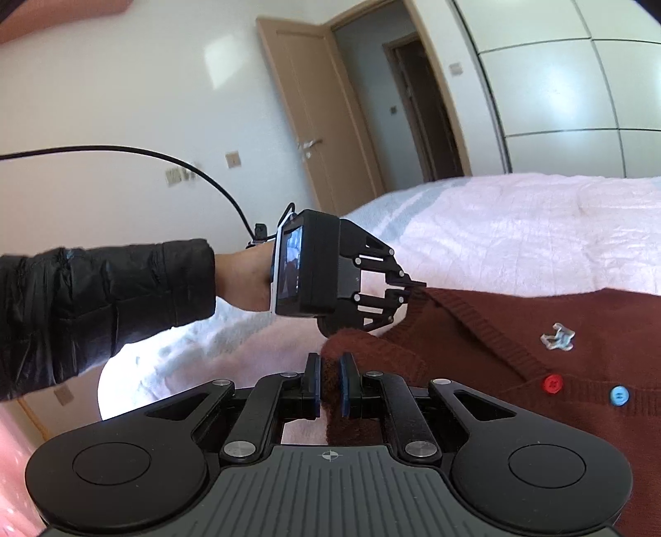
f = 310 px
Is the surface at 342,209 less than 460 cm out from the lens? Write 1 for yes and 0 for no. 1
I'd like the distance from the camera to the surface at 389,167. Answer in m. 3.307
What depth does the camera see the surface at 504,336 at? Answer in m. 0.305
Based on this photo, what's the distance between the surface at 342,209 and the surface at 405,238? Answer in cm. 140.0
